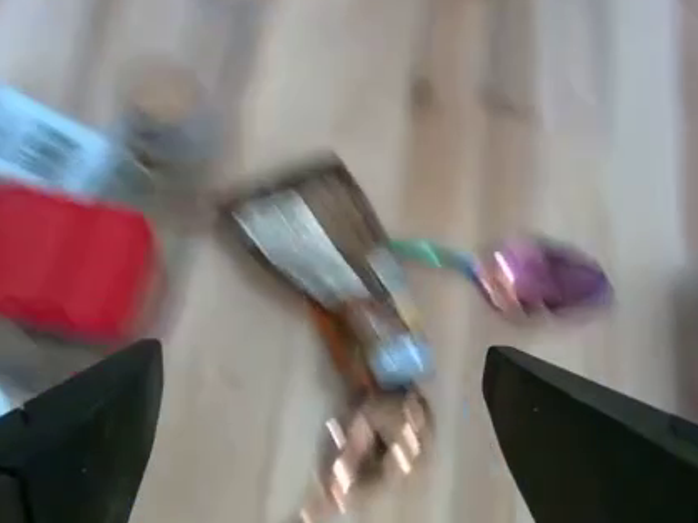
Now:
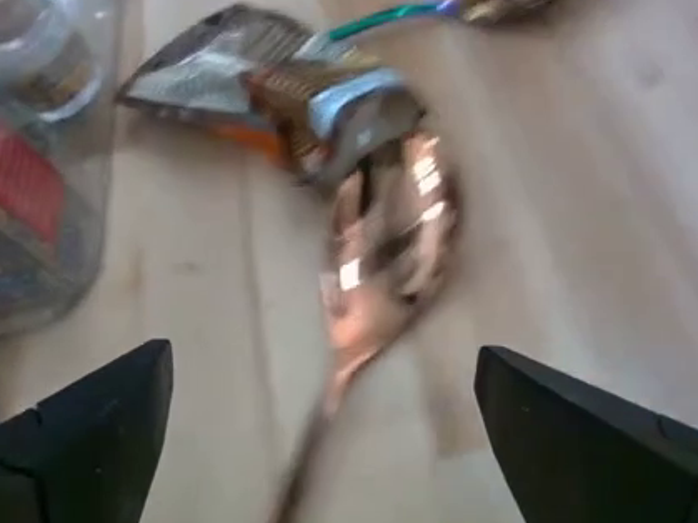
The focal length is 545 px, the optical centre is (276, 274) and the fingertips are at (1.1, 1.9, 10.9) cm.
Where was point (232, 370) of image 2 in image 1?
[244, 476]
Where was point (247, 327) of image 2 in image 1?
[263, 448]
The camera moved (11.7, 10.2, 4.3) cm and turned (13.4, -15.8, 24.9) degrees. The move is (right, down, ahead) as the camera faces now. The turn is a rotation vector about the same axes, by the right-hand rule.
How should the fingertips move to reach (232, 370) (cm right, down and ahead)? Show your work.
Same point in image 1: (244, 476)
Lens distortion: small
Corrected for the turn = (244, 476) rotated by (-13.4, 15.8, -24.9) degrees = (534, 607)
Shift in x = 534 - 232 = 302 px
Pixels from centre = 534 - 276 = 258 px
Depth = (focal length · move right - pixels from centre · move ahead) / shift = (545 · 11.7 - 258 · 4.3) / 302 = (6376.5 - 1109.4) / 302 = 5267.1 / 302 = 17.4 cm
Right of the camera = (x - centre x) · depth / focal length = (232 - 276) · 17.4 / 545 = -1.4 cm
Down from the camera = (y - centre y) · depth / focal length = (370 - 274) · 17.4 / 545 = 3.1 cm
Offset = (right, down, depth) - fingertips = (-1.4, 3.1, 17.4) - (1.1, 1.9, 10.9) = (-2.5, 1.2, 6.5) cm
If I closed now, would that point be between the fingertips? no
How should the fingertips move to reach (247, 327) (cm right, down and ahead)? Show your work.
Same point in image 1: (263, 448)
Lens distortion: small
Corrected for the turn = (263, 448) rotated by (-13.4, 15.8, -24.9) degrees = (539, 565)
Shift in x = 539 - 247 = 292 px
Pixels from centre = 539 - 276 = 263 px
Depth = (focal length · move right - pixels from centre · move ahead) / shift = (545 · 11.7 - 263 · 4.3) / 292 = (6376.5 - 1130.9) / 292 = 5245.6 / 292 = 18.0 cm
Right of the camera = (x - centre x) · depth / focal length = (247 - 276) · 18.0 / 545 = -1.0 cm
Down from the camera = (y - centre y) · depth / focal length = (327 - 274) · 18.0 / 545 = 1.8 cm
Offset = (right, down, depth) - fingertips = (-1.0, 1.8, 18.0) - (1.1, 1.9, 10.9) = (-2.1, -0.1, 7.1) cm
If I closed now, would that point be between the fingertips? no
